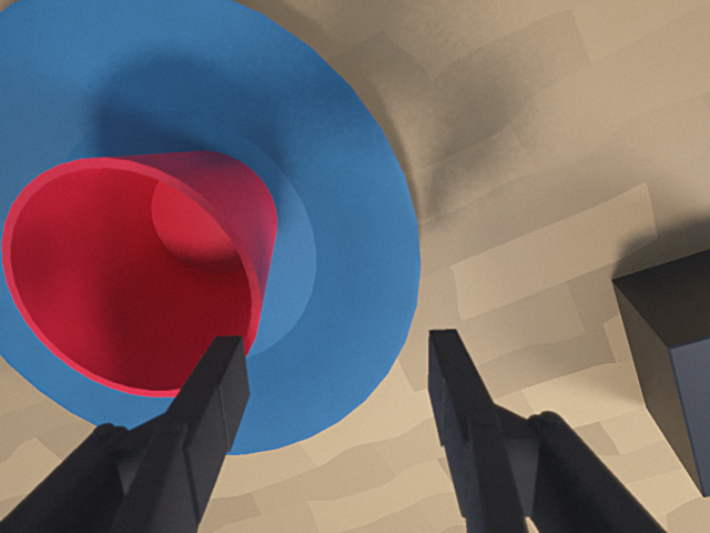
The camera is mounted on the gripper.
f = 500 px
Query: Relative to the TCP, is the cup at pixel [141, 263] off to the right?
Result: no
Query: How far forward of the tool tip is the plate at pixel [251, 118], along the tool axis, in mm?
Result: approximately 77 mm
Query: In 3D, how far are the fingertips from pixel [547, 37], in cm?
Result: approximately 15.1 cm
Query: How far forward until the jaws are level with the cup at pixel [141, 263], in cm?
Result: approximately 6.7 cm
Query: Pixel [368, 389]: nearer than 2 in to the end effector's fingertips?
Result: no
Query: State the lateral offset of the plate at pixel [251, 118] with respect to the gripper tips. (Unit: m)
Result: 0.039 m left
